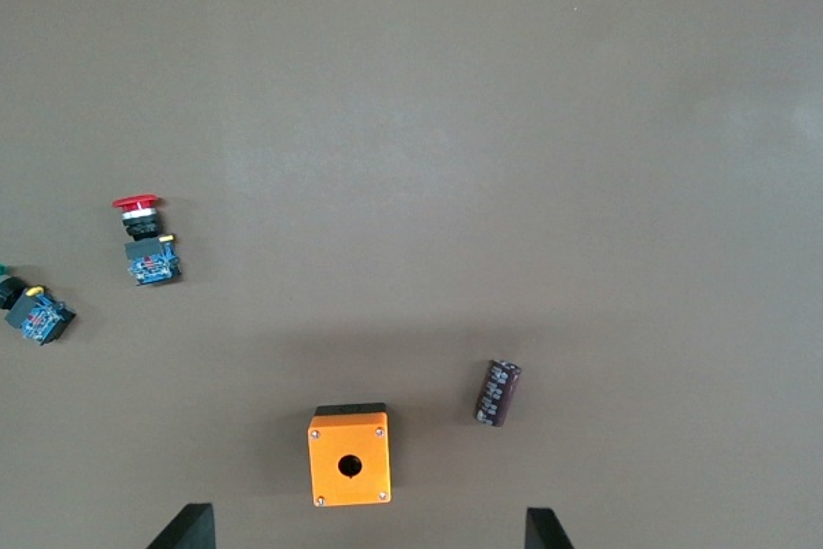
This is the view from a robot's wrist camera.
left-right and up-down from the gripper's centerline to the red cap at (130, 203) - 23 cm left / 13 cm up
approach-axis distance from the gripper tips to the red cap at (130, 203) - 32 cm
